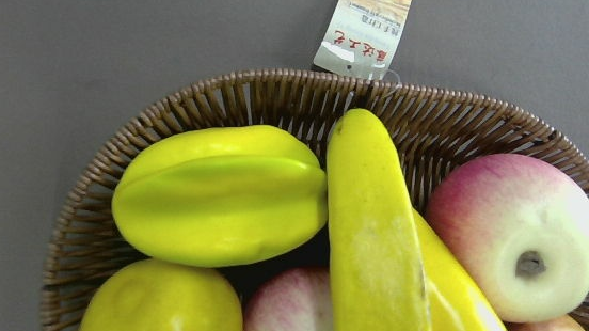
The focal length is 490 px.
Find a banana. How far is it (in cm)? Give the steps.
Location: (381, 315)
Endpoints: (331, 252), (419, 247)
Apparent span = sqrt((419 - 331)^2 + (252 - 247)^2) = 88 px
Real span ≈ 3.5 cm
Distance = focal length * real span / apparent span = 490 * 3.5 / 88 = 19.5 cm
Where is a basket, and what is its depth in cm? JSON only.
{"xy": [441, 128], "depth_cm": 27.6}
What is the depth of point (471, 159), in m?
0.290
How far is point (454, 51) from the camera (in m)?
0.305
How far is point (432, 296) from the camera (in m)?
0.216
